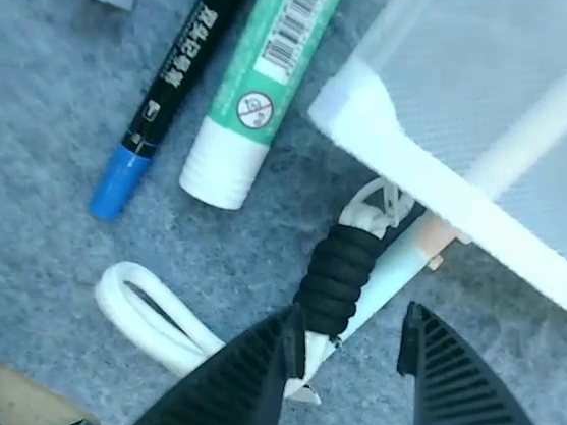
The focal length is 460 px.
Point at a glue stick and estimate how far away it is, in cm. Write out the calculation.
Location: (288, 18)
Opposite edges: (226, 72), (289, 102)
Apparent span = sqrt((289 - 226)^2 + (102 - 72)^2) = 70 px
Real span: about 1.9 cm
Distance = focal length * real span / apparent span = 460 * 1.9 / 70 = 12.5 cm
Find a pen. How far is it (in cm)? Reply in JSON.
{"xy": [216, 7], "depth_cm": 12.9}
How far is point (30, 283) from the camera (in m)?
0.159
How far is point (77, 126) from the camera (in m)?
0.145
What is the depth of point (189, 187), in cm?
13.0
